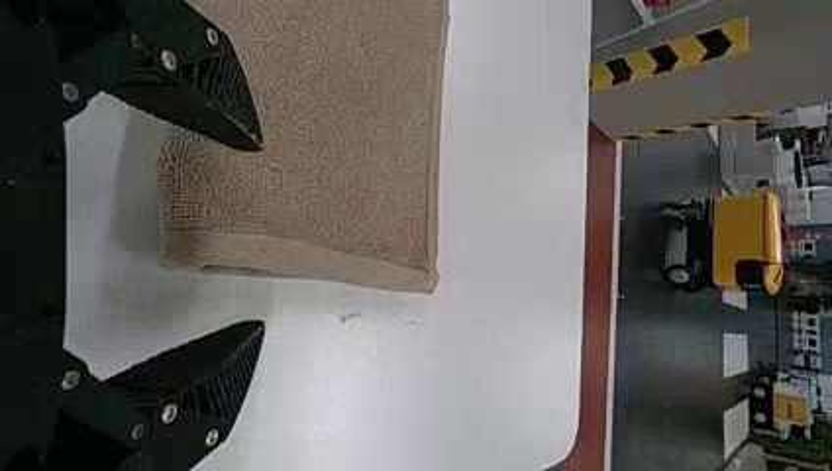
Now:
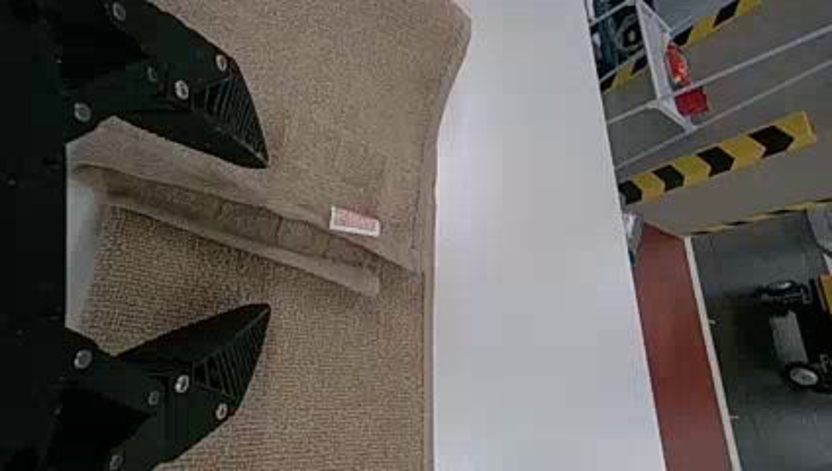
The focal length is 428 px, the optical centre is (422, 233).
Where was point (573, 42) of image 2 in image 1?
out of view
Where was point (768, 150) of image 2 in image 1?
[708, 53]
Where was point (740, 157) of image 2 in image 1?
[683, 58]
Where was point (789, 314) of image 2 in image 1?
[683, 228]
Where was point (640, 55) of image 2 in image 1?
out of view
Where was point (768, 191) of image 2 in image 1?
[697, 99]
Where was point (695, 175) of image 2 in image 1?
[641, 71]
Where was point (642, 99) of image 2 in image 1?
out of view
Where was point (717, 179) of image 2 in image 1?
[659, 78]
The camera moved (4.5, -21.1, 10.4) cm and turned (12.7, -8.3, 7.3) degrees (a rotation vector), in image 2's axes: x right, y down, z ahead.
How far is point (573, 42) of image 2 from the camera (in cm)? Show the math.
Match in image 1: out of view, so can't triangulate
Depth ≈ 51.6 cm
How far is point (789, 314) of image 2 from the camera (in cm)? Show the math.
Match in image 1: (683, 228)
Lens distortion: small
Corrected for the turn = (683, 228) rotated by (-12.7, 8.3, -7.3) degrees = (785, 287)
Disparity in y = 287 - 314 = -27 px
Pixels from centre = 287 - 233 = 54 px
Depth = (focal length × move down - pixels from centre × move ahead) / disparity = (428 × (-21.1) - 54 × 10.4) / (-27) = (-9030.8 - 561.6) / (-27) = -9592.4 / (-27) = 355.3 cm
